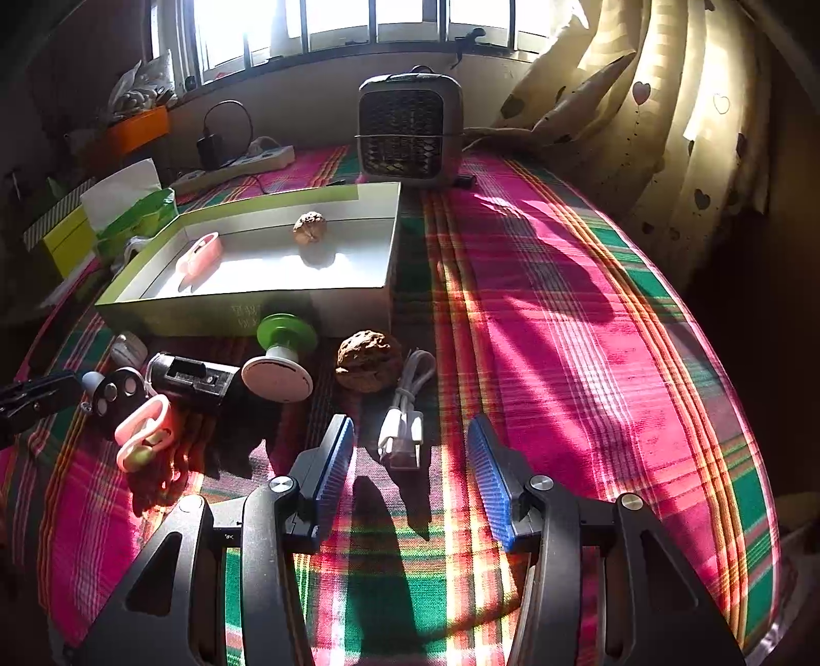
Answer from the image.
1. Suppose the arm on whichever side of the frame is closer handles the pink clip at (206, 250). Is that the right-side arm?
no
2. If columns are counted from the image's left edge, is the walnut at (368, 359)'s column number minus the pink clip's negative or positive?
positive
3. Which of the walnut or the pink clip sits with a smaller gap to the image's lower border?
the walnut
